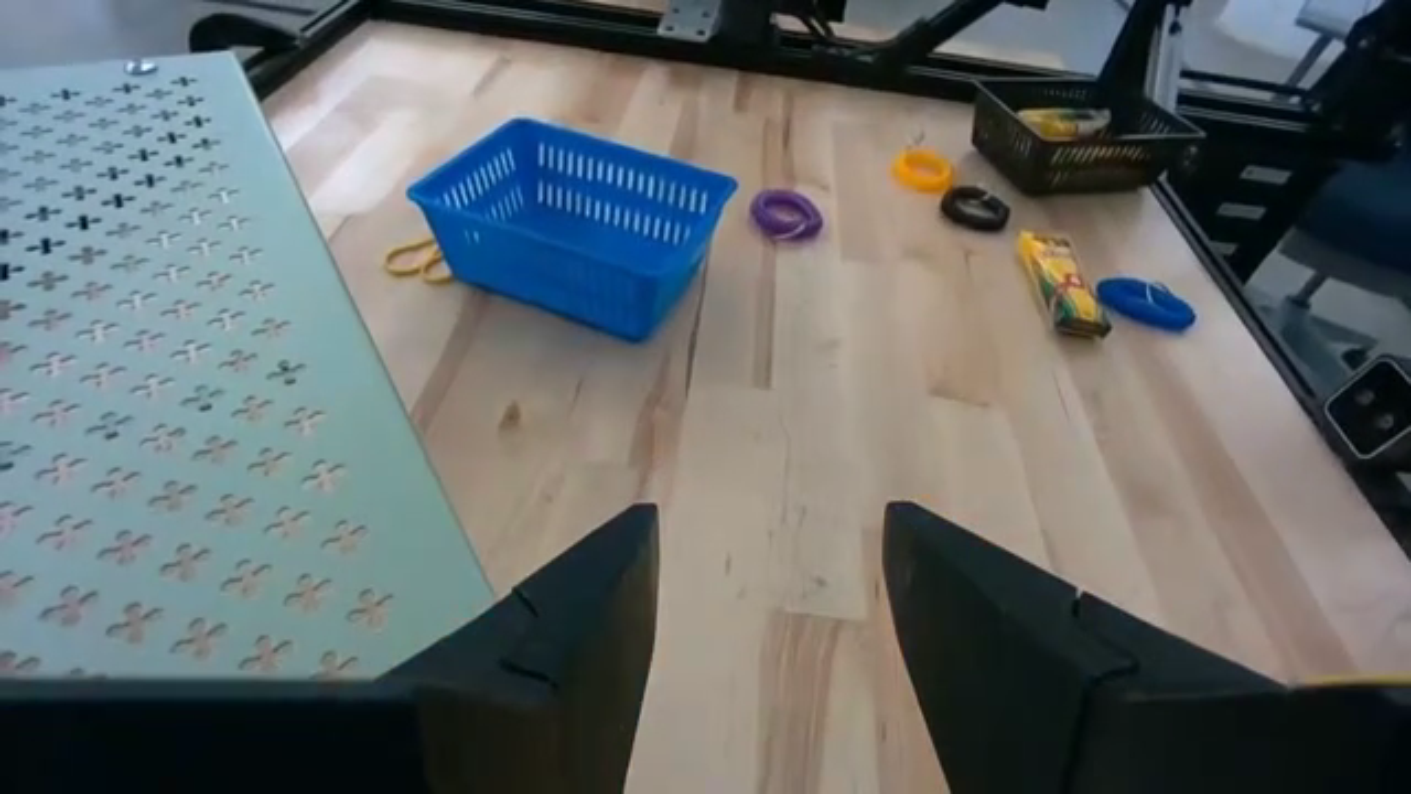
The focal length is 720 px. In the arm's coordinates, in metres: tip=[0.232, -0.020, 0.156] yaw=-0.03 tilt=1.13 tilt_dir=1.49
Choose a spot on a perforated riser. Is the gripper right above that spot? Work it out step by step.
Perforated riser: at (179, 378)
Spot straight below the gripper: below the image
Gap right in the image ≈ -0.117 m
Gap up in the image ≈ 0.041 m
Image right, in the arm's axes = (cos(yaw), sin(yaw)) = (cos(-0.03), sin(-0.03)) = (1.000, -0.030)
Image up, in the arm's axes = (-sin(yaw), cos(yaw)) = (0.030, 1.000)
Move = gap right × image right + gap up × image up = -0.117 × (1.000, -0.030) + 0.041 × (0.030, 1.000) = (-0.116, 0.045) m
Target = tip + move = (0.232, -0.020) + (-0.116, 0.045) = (0.116, 0.025) m
Length of the move = √((-0.116)² + 0.045²) = 0.124 m
Lined up (within 0.02 m)? 0.124 ≥ 0.02, so no
